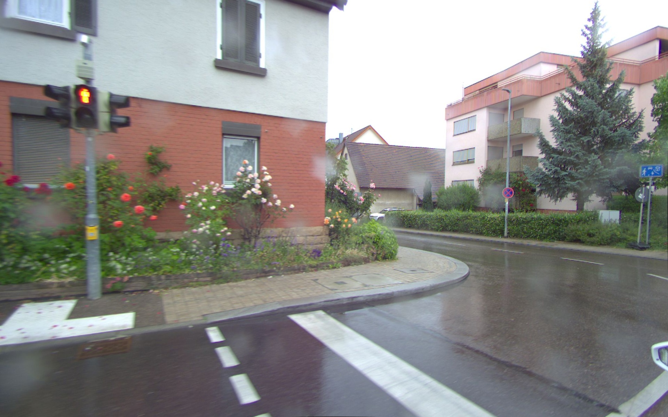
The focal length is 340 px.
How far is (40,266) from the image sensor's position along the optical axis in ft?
17.1

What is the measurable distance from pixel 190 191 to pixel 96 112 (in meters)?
2.78

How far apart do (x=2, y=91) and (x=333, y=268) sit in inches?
269

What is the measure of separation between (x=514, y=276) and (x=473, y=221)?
4049mm

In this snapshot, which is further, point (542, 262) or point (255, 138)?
point (542, 262)

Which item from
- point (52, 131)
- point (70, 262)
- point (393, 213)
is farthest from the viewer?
point (393, 213)

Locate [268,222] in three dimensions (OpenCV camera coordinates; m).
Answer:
(-1.67, 0.27, 8.45)

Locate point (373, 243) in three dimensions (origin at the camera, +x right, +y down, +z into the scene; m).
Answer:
(1.00, 0.84, 9.22)

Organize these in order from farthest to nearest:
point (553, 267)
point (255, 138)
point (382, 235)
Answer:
point (553, 267) > point (382, 235) > point (255, 138)

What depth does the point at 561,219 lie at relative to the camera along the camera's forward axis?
55.5 ft

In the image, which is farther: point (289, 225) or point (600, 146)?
point (600, 146)

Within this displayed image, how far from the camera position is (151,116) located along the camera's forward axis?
7.14 m

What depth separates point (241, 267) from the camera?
654 centimetres

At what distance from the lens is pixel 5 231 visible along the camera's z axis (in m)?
4.63

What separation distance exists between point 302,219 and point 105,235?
4.36 metres

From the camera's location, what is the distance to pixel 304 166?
8.83 meters

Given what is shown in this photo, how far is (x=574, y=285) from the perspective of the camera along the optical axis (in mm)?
16631

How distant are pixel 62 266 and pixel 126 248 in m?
0.93

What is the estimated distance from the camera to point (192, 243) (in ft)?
21.2

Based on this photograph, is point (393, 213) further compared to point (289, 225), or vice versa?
point (393, 213)

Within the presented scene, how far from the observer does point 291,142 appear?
8.62 m

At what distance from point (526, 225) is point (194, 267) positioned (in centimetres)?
1803

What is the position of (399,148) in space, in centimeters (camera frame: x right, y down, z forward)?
(823, -777, 4444)
